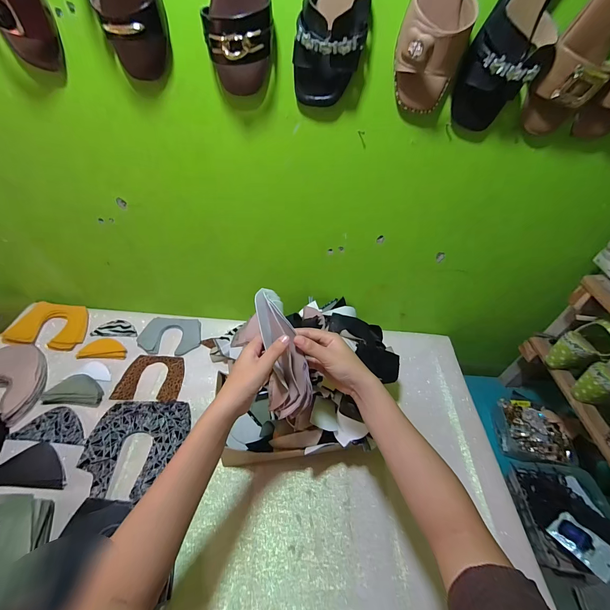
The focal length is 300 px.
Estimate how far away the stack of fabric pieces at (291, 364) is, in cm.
41.6
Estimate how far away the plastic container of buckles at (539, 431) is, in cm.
77.8
